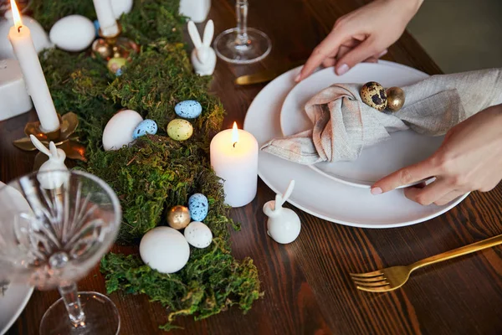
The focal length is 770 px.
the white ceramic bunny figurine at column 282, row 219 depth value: 86 centimetres
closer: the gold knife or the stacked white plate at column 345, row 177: the stacked white plate
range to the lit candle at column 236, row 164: 86 centimetres
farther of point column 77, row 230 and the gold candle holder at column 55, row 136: the gold candle holder at column 55, row 136
